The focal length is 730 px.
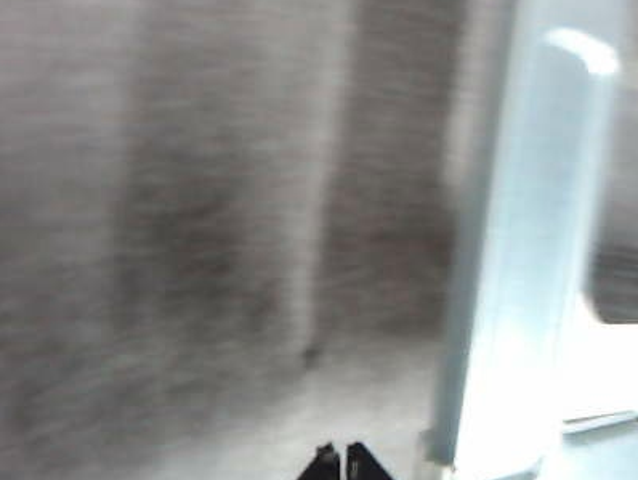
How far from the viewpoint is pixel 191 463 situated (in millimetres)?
130

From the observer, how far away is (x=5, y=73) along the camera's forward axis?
10.4 cm

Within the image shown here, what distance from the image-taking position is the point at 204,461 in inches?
5.18

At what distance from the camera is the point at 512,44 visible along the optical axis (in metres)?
0.112

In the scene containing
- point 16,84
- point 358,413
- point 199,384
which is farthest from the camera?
point 358,413

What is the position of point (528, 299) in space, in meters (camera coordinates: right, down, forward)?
(0.034, 0.010, 0.118)

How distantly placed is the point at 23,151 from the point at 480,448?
8.2 cm

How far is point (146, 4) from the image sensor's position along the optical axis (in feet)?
0.379

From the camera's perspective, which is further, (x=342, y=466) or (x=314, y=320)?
(x=314, y=320)

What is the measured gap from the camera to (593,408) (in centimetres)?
14.0

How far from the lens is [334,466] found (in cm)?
10.8

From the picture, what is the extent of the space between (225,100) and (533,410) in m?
0.074

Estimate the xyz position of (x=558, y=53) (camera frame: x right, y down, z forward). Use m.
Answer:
(0.038, -0.029, 0.117)

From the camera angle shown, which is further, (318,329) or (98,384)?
(318,329)

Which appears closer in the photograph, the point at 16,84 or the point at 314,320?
the point at 16,84

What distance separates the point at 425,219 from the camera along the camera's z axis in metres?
0.160

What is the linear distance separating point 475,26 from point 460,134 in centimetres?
2.3

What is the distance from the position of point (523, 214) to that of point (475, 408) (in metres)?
0.032

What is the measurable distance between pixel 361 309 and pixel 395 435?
33mm

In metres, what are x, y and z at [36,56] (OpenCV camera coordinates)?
(-0.040, -0.026, 0.106)

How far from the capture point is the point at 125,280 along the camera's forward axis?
0.118 metres

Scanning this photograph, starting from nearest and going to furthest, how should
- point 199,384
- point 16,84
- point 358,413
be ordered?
point 16,84, point 199,384, point 358,413

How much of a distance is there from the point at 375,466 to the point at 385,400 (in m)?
0.053
